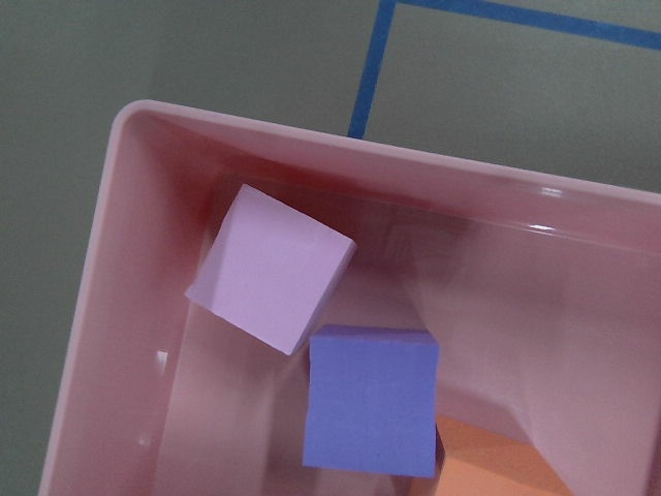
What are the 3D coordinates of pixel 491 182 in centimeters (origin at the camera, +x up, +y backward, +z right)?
(2.6, -19.6, 6.6)

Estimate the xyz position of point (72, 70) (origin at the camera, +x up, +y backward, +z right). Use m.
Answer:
(0.115, -0.311, -0.169)

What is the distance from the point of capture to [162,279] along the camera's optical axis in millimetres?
260

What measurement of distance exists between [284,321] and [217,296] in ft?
0.12

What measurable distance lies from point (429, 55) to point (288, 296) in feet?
0.56

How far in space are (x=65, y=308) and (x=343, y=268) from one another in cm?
18.6

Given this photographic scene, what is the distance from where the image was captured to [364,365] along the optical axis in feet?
0.73

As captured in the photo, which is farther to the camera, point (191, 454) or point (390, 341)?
point (191, 454)

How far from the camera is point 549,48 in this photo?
11.03 inches

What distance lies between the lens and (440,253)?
28.1 cm

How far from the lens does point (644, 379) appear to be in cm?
26.8

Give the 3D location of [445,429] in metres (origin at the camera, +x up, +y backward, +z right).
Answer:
(-0.100, -0.260, 0.063)

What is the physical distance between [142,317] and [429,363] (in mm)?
146

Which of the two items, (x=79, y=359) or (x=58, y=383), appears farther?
(x=58, y=383)

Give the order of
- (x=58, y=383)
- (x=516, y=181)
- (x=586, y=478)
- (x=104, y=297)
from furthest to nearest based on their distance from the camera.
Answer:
1. (x=58, y=383)
2. (x=586, y=478)
3. (x=104, y=297)
4. (x=516, y=181)

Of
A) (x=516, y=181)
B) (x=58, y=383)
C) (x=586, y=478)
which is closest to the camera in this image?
(x=516, y=181)

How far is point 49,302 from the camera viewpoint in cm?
30.8

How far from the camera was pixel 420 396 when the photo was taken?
221 millimetres

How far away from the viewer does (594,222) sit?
0.23 metres

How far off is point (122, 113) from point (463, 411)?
23.8 cm

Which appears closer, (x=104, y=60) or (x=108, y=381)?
(x=108, y=381)

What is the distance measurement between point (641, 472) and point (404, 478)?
0.13m

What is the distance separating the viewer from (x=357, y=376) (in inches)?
8.83
